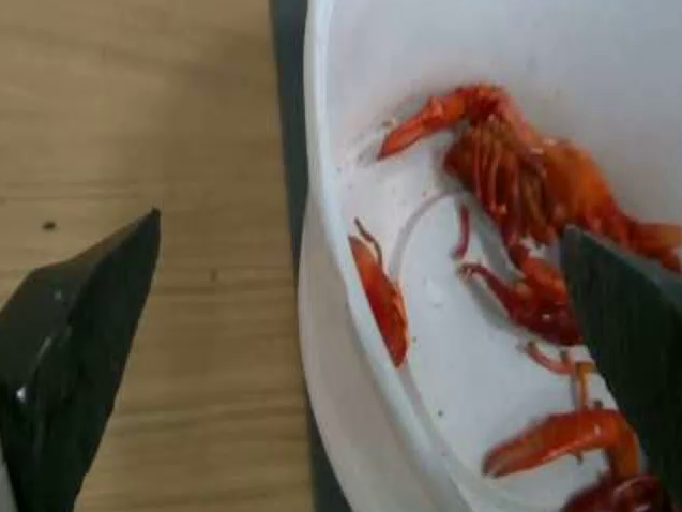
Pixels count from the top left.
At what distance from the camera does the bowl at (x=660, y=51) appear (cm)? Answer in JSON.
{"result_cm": 23.5}
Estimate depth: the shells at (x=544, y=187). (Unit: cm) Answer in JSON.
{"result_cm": 24.3}
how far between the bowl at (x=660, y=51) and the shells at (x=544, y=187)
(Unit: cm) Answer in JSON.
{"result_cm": 6.6}
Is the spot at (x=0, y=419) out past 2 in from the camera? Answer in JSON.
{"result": true}
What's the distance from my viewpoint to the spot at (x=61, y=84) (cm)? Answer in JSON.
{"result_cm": 22.8}
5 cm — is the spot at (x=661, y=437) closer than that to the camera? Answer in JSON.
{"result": false}
